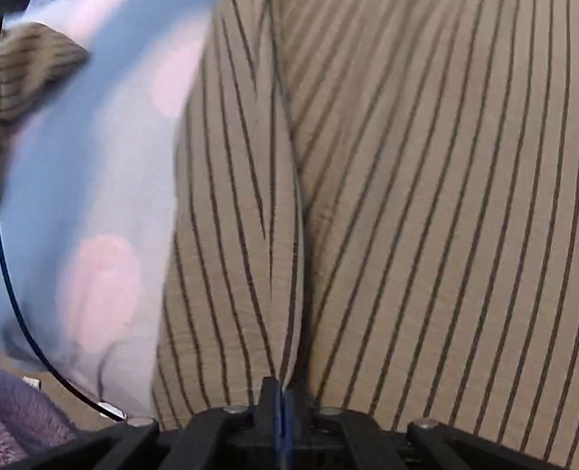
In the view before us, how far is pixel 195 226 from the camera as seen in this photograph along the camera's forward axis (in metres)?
0.204

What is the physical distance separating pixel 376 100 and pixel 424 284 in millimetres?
93

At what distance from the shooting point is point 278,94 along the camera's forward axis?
212mm

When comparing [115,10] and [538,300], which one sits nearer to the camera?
[538,300]

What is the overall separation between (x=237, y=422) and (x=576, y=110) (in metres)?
0.194

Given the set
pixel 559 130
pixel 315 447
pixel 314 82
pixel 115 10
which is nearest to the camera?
pixel 315 447

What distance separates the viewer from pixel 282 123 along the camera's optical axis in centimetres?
20.4

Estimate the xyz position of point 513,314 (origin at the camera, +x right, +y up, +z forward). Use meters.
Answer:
(0.085, -0.028, 0.150)

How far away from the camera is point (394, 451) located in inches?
2.82

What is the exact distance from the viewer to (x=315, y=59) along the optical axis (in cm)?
22.5

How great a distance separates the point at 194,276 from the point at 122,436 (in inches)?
4.76

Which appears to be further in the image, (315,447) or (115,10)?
(115,10)

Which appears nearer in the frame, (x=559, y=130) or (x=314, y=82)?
(x=559, y=130)

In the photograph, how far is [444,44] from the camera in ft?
0.668

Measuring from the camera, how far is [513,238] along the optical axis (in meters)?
0.159

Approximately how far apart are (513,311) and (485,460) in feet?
0.319

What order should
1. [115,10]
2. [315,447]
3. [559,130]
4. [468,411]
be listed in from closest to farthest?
[315,447] → [468,411] → [559,130] → [115,10]

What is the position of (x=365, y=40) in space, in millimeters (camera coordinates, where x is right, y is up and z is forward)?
(40, 106, 219)

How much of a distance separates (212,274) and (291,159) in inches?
2.41

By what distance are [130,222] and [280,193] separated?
91 mm

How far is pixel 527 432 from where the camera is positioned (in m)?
0.133

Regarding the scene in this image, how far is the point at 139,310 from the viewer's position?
8.31 inches

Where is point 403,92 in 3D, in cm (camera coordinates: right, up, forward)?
(5.4, 6.9, 20.0)
